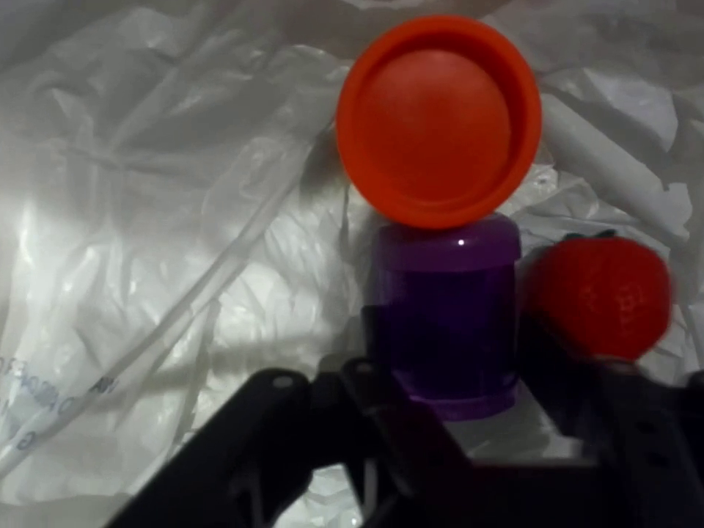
[INFO] farther of point 356,376 and point 49,420: point 49,420
[INFO] far object point 508,284 vs the red-orange lid near 439,124: point 508,284
[INFO] farther from camera (point 421,330 vs point 671,233): point 671,233
[INFO] sensor-to-purple jar near 447,294 distance: 14.4 centimeters
[INFO] camera range to point 575,358: 13.2 centimeters
[INFO] point 509,248 camera range: 14.5 centimeters
